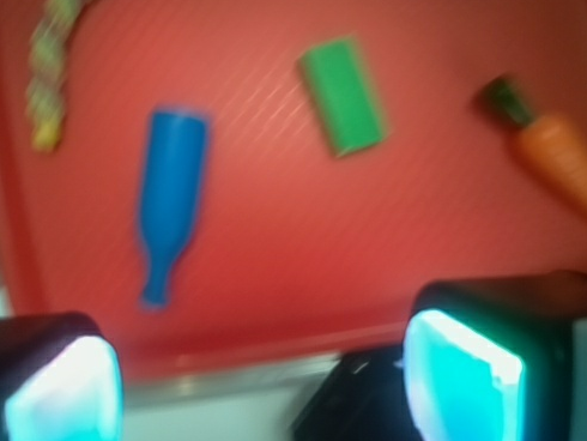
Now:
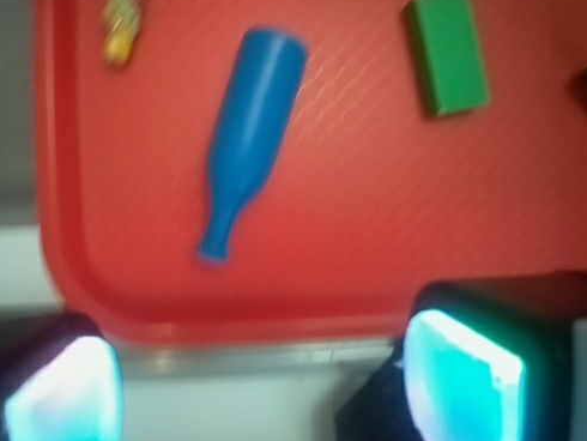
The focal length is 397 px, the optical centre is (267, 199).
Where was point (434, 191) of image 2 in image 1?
[350, 220]
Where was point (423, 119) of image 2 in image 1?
[331, 157]
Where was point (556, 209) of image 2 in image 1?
[471, 220]
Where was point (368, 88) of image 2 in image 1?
[277, 136]
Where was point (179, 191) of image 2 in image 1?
[121, 250]
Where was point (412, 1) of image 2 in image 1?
[305, 54]
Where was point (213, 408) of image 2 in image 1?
[182, 432]
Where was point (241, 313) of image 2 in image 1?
[189, 351]
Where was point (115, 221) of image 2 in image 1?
[70, 283]
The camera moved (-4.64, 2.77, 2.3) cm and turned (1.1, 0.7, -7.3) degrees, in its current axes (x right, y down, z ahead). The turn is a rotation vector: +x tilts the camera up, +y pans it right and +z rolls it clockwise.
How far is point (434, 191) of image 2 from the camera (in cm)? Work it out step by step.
Same point in image 1: (350, 220)
Lens distortion: small
Corrected for the turn = (350, 220) rotated by (-1.1, -0.7, 7.3) degrees = (341, 238)
Parallax in x = 341 − 434 = -93 px
Pixels from centre = 341 − 267 = 74 px
Depth = (focal length × move right − pixels from centre × move ahead) / parallax = (397 × (-4.64) − 74 × 2.3) / (-93) = (-1842.08 − 170.2) / (-93) = -2012.28 / (-93) = 21.6 cm
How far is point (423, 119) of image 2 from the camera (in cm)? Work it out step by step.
Same point in image 1: (331, 157)
Lens distortion: small
Corrected for the turn = (331, 157) rotated by (-1.1, -0.7, 7.3) degrees = (330, 173)
Parallax in x = 330 − 423 = -93 px
Pixels from centre = 330 − 267 = 63 px
Depth = (focal length × move right − pixels from centre × move ahead) / parallax = (397 × (-4.64) − 63 × 2.3) / (-93) = (-1842.08 − 144.9) / (-93) = -1986.98 / (-93) = 21.4 cm
